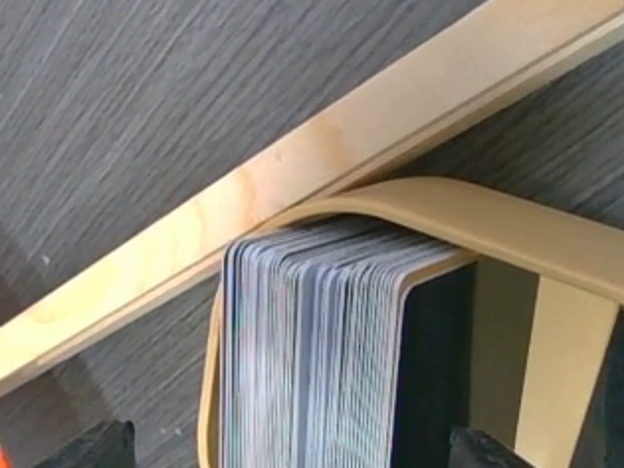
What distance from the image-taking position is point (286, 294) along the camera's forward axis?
15.5 cm

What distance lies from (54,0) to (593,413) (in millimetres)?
187

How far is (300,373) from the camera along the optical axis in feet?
0.51

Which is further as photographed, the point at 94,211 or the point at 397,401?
the point at 94,211

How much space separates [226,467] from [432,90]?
0.09 m

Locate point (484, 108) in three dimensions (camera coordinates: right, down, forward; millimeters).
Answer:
(30, -21, 152)

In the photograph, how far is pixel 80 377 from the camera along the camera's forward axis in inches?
11.47

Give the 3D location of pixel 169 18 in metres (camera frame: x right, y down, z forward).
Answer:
(-0.038, -0.056, 0.234)

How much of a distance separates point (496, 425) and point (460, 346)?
3.1cm

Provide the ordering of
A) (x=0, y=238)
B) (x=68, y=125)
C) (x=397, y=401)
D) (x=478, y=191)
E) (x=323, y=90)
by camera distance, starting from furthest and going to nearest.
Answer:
(x=0, y=238)
(x=68, y=125)
(x=323, y=90)
(x=478, y=191)
(x=397, y=401)

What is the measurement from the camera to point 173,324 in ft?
0.85

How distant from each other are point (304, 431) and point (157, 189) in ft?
0.37

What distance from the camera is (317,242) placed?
0.17 meters

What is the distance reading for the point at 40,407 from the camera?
30.6 centimetres

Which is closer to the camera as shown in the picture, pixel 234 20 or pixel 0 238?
pixel 234 20

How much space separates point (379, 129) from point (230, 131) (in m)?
0.08

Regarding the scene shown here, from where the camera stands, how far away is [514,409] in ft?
0.63

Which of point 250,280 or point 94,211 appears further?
point 94,211

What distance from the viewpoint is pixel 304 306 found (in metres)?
0.15

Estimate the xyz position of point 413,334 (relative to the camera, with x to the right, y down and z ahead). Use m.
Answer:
(0.018, 0.018, 0.150)

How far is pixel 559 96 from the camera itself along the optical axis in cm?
18.3

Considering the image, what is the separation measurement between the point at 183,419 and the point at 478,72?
0.537 feet

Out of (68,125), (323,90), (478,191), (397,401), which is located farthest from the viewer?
(68,125)
